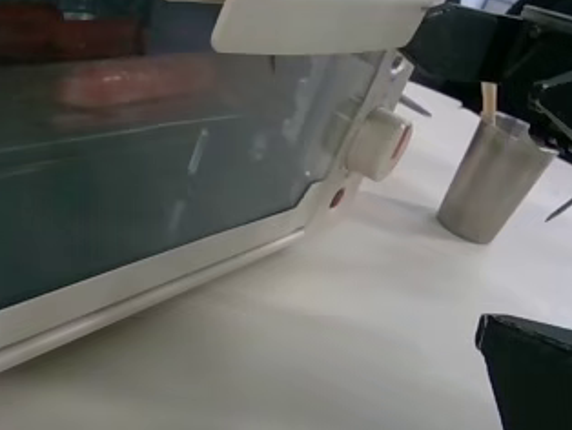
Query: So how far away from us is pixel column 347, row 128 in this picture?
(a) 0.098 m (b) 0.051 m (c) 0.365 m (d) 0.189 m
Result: (c) 0.365 m
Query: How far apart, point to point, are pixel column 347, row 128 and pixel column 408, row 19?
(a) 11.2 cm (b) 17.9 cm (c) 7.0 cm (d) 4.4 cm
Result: (a) 11.2 cm
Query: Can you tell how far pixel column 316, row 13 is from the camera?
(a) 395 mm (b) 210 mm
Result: (b) 210 mm
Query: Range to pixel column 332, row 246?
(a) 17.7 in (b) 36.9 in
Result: (a) 17.7 in
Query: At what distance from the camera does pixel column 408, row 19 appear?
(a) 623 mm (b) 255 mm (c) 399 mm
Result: (b) 255 mm
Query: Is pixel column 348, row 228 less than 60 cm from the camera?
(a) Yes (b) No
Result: (a) Yes
